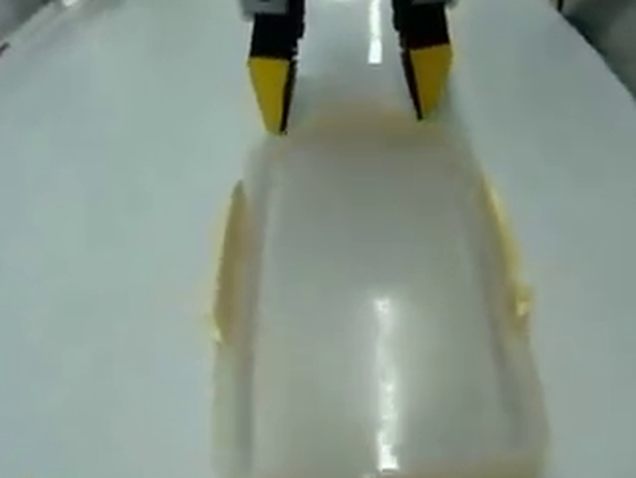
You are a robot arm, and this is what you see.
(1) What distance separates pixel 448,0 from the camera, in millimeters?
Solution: That's 180 millimetres.
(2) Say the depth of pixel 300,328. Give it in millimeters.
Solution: 156 millimetres or so.
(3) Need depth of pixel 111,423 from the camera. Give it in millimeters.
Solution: I'd say 145 millimetres.
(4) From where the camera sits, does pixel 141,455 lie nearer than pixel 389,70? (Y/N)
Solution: Y.
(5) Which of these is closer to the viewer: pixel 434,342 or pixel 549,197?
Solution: Pixel 434,342 is in front.
